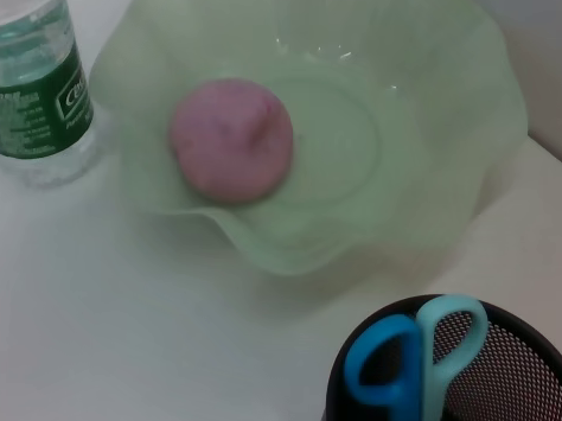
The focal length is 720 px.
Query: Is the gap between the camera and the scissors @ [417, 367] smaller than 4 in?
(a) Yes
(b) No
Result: b
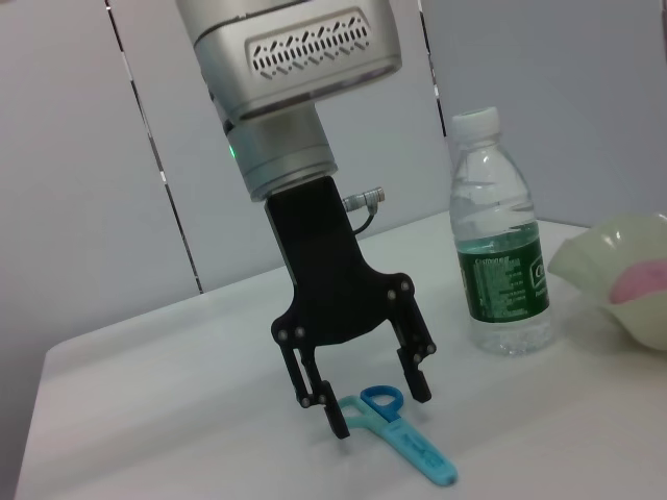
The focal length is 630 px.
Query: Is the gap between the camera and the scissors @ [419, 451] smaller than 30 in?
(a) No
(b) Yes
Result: b
